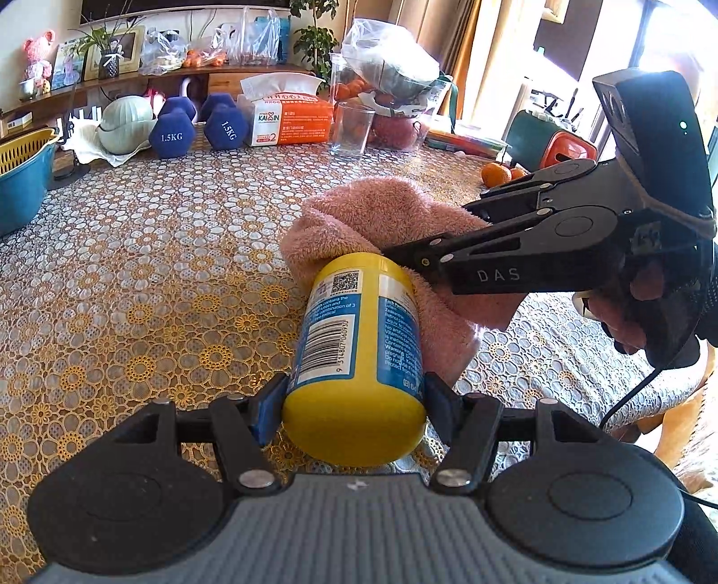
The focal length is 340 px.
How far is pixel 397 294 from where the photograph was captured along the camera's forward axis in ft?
0.530

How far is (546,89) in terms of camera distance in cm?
156.6

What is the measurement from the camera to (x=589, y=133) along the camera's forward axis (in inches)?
78.70

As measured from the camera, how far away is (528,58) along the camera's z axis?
1319mm

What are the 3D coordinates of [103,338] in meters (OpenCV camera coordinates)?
(-0.163, 0.025, 0.172)

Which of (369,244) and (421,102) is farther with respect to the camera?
(421,102)

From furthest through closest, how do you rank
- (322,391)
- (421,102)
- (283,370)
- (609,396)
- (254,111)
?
(421,102)
(254,111)
(609,396)
(283,370)
(322,391)

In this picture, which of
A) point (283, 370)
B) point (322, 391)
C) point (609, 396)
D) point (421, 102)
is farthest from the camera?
point (421, 102)

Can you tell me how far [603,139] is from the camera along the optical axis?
6.807 ft

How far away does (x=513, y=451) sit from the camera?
0.177 meters

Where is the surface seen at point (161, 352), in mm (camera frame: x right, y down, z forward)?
(-117, 32, 178)

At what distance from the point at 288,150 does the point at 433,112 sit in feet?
0.901

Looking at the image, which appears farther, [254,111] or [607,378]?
[254,111]

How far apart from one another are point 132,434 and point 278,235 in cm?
23.6

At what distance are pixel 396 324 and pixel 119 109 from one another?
1.524 ft

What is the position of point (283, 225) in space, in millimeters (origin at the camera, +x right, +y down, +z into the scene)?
(-66, -68, 300)

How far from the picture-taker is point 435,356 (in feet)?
0.556

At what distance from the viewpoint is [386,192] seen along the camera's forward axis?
19.8 cm

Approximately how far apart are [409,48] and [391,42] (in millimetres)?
47

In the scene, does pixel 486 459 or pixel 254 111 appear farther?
pixel 254 111

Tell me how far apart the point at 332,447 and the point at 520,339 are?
0.635ft

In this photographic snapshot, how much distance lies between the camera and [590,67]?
148.9 centimetres

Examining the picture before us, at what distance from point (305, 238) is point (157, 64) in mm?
1538
